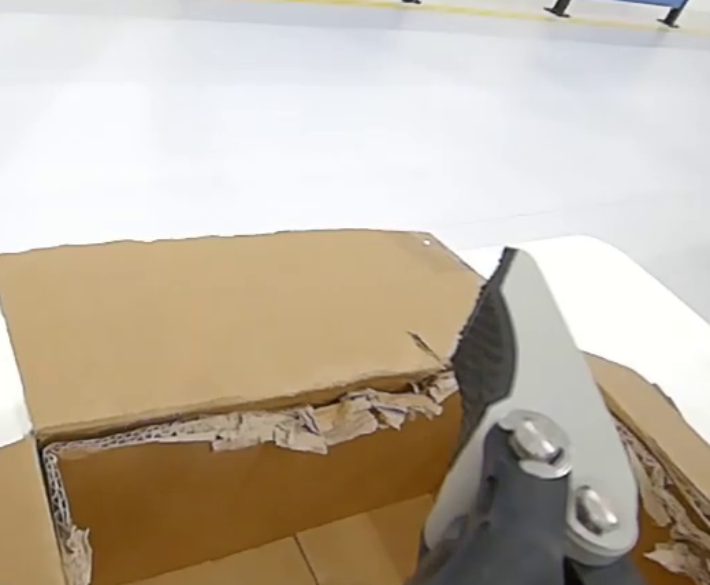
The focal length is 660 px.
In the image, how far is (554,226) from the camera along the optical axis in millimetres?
2422

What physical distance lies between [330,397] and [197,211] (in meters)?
1.437

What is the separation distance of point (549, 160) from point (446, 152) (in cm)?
50.3

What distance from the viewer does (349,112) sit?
2513 millimetres

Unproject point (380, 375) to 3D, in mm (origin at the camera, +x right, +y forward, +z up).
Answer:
(12, 342, -40)

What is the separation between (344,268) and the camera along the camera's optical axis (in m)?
0.394

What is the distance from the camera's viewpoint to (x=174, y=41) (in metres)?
2.439

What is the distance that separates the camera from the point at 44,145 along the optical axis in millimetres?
1626

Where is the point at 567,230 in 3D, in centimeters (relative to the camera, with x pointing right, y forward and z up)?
(69.2, 244.2, 21.5)

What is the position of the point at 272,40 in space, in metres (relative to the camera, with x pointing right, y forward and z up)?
(-0.333, 2.803, 1.101)

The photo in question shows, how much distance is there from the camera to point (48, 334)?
0.268 m

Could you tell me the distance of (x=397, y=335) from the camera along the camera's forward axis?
1.210ft

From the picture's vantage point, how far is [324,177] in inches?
82.36

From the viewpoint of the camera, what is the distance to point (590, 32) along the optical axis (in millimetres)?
4773

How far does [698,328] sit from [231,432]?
2.364 feet

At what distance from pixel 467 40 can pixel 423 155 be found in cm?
151.8
